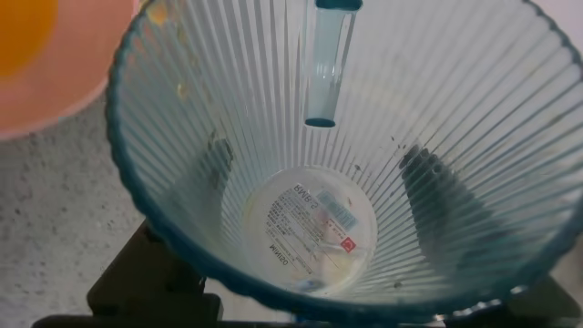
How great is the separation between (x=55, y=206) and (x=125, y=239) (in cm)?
6.3

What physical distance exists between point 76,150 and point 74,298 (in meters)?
0.10

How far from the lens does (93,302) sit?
64 mm

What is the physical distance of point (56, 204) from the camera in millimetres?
179

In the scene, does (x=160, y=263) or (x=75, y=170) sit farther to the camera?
(x=75, y=170)

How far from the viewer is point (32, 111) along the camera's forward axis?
0.347 ft

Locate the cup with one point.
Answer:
(336,156)

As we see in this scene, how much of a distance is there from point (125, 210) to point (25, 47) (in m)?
0.14

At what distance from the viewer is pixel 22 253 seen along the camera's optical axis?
0.541ft

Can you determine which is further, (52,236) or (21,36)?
(52,236)

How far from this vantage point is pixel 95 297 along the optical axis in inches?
2.55

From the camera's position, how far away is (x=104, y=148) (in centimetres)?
20.7

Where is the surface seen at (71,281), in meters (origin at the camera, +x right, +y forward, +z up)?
(-0.144, 0.193, -0.076)

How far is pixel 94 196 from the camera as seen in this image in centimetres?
20.3

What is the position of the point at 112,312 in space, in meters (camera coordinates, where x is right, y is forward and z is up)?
(-0.039, 0.064, -0.032)

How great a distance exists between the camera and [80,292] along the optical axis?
0.654 feet

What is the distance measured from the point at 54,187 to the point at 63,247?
0.04 metres
